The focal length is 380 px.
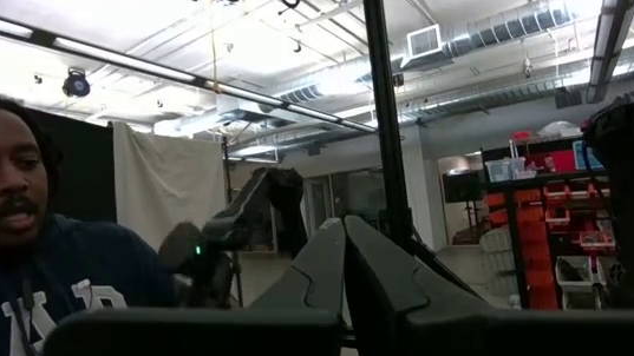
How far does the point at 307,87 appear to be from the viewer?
432.3cm

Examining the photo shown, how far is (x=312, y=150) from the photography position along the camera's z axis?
506.2 cm

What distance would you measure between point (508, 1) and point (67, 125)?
370.7 cm

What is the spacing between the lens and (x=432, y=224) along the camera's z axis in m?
4.91

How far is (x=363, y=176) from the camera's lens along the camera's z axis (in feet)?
16.02

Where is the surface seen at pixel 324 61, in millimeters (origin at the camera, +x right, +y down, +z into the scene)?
(72, -1261, 4145)

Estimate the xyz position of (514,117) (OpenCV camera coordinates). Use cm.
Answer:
(246.6, -76.4, 488.0)

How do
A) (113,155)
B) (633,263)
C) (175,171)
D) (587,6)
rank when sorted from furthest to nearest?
(587,6) → (175,171) → (113,155) → (633,263)

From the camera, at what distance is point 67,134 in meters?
2.07

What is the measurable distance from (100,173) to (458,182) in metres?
4.07

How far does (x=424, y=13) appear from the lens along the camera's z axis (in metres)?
3.54

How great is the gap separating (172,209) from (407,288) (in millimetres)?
2811

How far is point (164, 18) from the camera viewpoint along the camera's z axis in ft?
10.44

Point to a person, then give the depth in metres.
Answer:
[4,236], 0.500 metres

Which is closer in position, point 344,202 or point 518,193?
point 518,193

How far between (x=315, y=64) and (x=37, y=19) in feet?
8.36

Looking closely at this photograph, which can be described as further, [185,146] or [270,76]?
[270,76]

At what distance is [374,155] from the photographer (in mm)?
4887
